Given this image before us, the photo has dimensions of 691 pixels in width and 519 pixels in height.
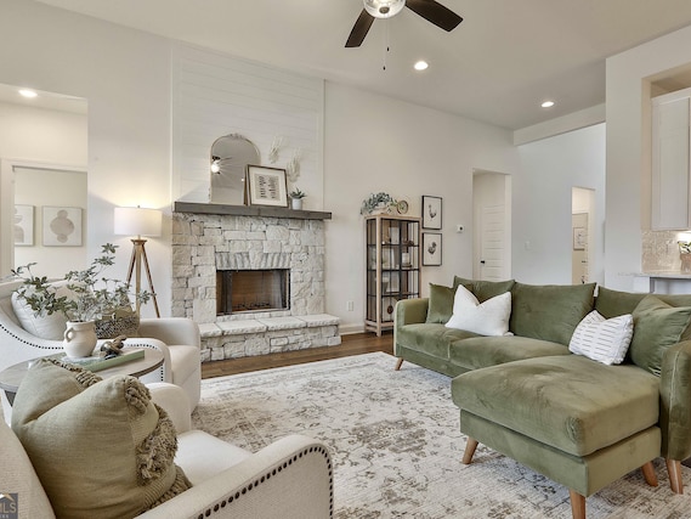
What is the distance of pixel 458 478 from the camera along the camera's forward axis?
72.7 inches

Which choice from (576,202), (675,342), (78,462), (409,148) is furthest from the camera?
(576,202)

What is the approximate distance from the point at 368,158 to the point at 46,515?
4971mm

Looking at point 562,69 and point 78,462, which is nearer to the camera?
point 78,462

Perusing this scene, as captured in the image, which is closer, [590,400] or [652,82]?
[590,400]

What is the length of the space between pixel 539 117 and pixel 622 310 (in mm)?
4579

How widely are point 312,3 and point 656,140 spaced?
3620 millimetres

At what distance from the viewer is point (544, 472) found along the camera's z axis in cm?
163

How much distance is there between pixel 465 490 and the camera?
5.76 ft

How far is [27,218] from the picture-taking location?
4982 mm

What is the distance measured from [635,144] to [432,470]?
3.89 m

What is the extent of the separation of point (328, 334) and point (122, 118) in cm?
306

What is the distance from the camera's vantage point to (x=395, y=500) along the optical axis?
168cm

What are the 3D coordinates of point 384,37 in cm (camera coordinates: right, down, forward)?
(37, -214, 376)

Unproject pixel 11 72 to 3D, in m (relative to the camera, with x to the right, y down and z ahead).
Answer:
(-2.85, -1.60, 3.19)

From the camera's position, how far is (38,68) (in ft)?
10.8

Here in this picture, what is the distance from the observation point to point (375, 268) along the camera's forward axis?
5.04 meters

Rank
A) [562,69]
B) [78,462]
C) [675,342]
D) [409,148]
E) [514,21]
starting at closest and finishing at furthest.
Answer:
1. [78,462]
2. [675,342]
3. [514,21]
4. [562,69]
5. [409,148]

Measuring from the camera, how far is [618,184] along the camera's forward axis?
412cm

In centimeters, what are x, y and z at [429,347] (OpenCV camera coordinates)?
(65, 69, 308)

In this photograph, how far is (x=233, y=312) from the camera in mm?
4351

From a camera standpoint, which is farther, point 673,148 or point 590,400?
point 673,148

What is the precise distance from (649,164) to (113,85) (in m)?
5.33
